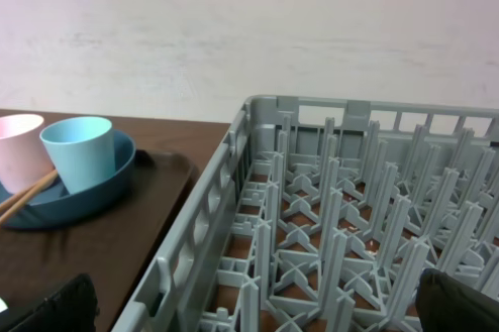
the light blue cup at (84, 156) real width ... 0.069 m
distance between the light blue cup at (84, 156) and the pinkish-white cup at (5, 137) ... 0.087 m
